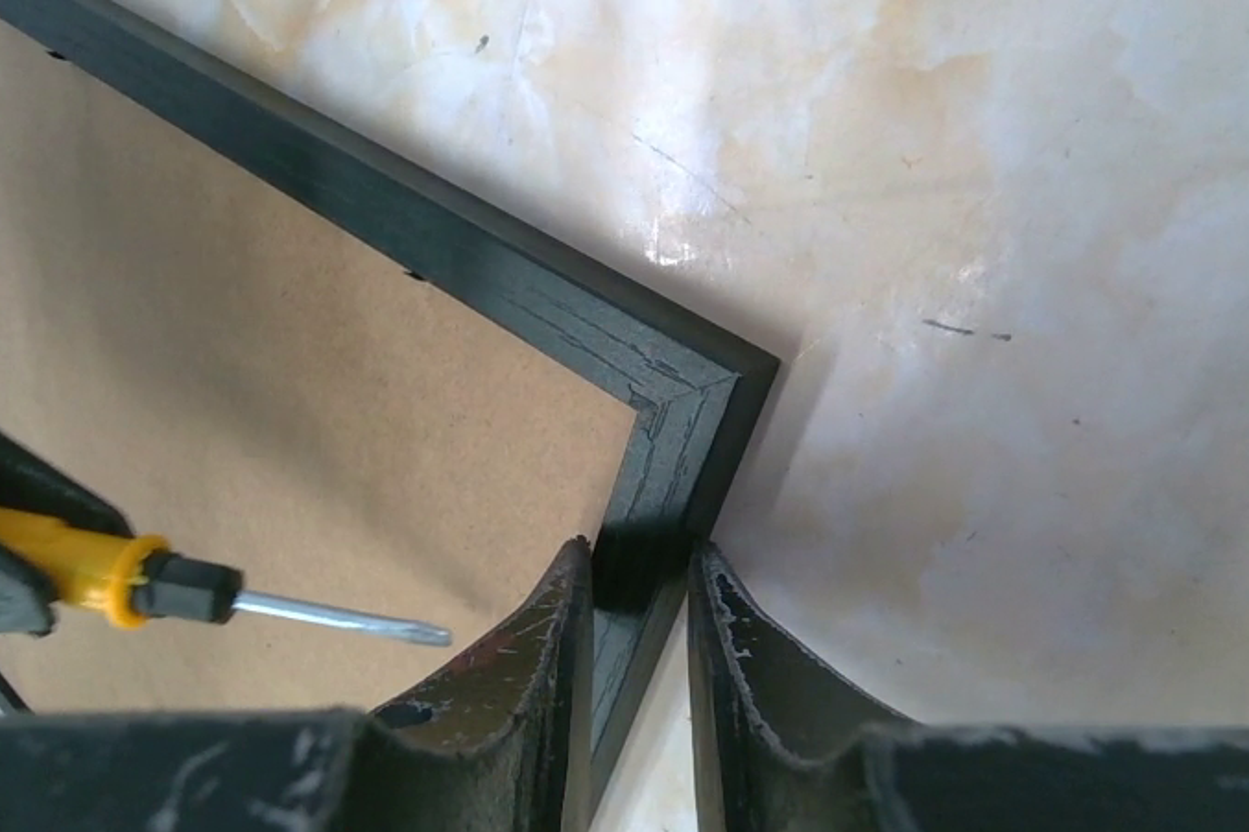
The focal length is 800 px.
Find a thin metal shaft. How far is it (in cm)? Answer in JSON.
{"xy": [340, 622], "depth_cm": 17.6}
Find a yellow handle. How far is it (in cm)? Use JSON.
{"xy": [91, 561], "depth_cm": 15.5}
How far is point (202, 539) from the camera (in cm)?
24.1
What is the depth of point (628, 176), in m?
0.139
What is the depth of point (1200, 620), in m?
0.108
